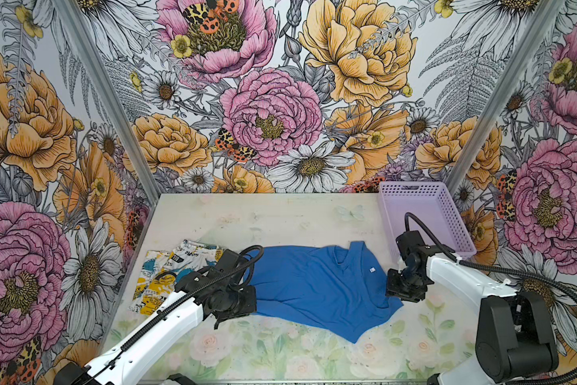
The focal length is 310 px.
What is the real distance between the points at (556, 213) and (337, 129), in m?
0.65
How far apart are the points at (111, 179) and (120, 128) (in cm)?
17.3
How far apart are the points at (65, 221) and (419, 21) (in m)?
1.06
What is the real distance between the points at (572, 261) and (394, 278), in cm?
40.9
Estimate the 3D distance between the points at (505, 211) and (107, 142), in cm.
126.1
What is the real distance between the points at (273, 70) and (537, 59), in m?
0.72
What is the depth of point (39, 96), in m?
0.69
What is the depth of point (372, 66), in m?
0.90
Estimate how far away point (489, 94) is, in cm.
95.6
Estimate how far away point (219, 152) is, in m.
1.12
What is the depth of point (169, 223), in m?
1.15
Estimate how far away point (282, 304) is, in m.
0.88
